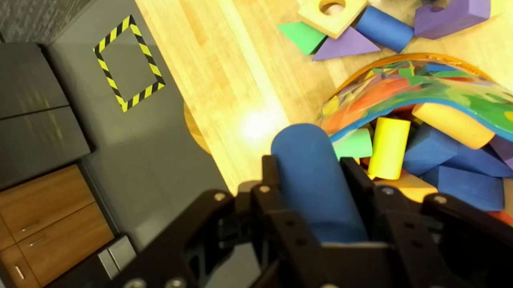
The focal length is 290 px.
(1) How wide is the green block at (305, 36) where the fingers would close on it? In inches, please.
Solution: 1.3 inches.
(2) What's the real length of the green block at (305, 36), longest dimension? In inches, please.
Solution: 2.6 inches.
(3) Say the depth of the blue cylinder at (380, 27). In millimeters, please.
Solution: 421 millimeters.
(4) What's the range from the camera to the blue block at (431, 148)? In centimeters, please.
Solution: 34.2 centimeters.
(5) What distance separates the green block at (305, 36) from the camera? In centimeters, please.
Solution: 46.4 centimeters.
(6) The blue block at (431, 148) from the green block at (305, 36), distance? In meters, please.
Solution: 0.249 meters.
